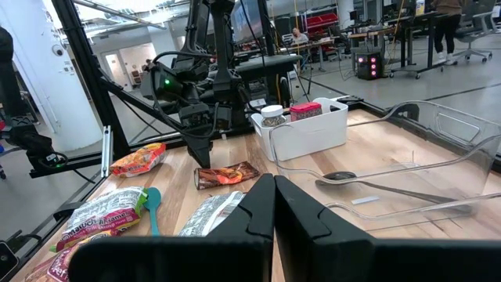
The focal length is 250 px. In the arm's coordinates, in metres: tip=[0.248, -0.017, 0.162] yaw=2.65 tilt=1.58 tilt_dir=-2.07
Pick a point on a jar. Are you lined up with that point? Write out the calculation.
Jar: pixel (272, 112)
Going straight down, the gripper lands: below the picture
Gap right in the picture ≈ 0.020 m
Gap up in the picture ≈ 0.411 m
Picture right, in the arm's axes = (cos(yaw), sin(yaw)) = (cos(2.65), sin(2.65)) = (-0.882, 0.472)
Picture up, in the arm's axes = (-sin(yaw), cos(yaw)) = (-0.472, -0.882)
Move = gap right × picture right + gap up × picture up = 0.020 × (-0.882, 0.472) + 0.411 × (-0.472, -0.882) = (-0.212, -0.353) m
Goal = tip + move = (0.248, -0.017) + (-0.212, -0.353) = (0.036, -0.370) m
Distance to move = √((-0.212)² + (-0.353)²) = 0.412 m
Lined up (within 0.02 m)? 0.412 ≥ 0.02, so no
